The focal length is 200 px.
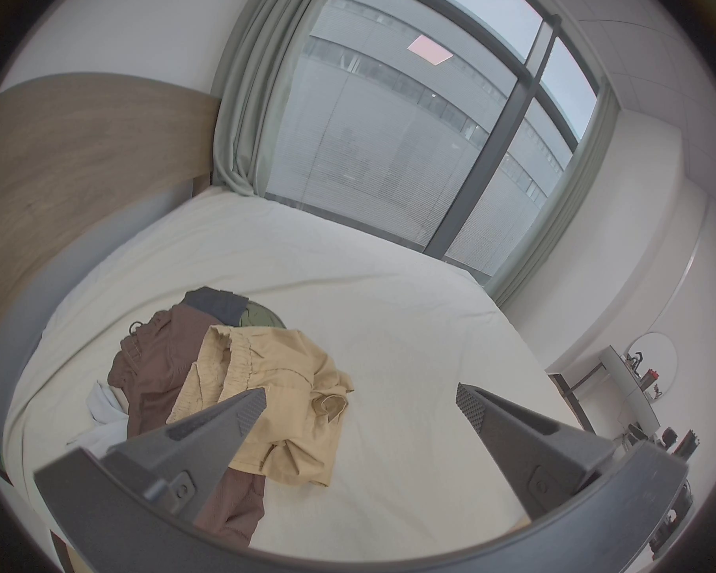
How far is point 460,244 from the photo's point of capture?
1514 millimetres

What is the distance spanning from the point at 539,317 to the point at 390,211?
1716mm

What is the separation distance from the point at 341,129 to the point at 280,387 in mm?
1291

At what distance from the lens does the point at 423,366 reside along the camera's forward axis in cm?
55.3

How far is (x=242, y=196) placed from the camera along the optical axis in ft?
3.130

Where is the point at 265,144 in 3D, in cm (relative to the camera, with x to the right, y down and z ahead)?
(-47.5, -72.9, 86.7)

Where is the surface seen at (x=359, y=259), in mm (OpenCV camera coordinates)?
(6, -123, 917)

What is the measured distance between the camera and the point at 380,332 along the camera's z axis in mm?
597

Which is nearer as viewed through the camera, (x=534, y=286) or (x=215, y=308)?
(x=215, y=308)

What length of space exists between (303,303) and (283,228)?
47.1 centimetres

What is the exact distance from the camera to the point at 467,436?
40.6 centimetres

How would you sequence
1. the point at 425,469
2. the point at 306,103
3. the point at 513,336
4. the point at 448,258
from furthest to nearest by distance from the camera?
the point at 448,258 > the point at 513,336 > the point at 306,103 > the point at 425,469

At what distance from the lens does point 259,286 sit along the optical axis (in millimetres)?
527

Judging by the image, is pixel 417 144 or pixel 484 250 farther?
pixel 484 250

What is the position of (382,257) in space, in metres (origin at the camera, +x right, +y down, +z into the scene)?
(0.129, -0.153, 1.057)

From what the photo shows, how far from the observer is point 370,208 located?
1.352m

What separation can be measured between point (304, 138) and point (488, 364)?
1.450 meters

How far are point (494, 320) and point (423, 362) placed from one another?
785mm

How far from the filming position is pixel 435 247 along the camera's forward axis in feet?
5.025

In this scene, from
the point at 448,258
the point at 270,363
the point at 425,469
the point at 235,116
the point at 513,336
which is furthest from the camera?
the point at 448,258

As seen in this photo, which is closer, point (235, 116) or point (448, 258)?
point (235, 116)

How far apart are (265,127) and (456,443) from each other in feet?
4.633

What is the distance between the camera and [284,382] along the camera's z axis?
240 mm
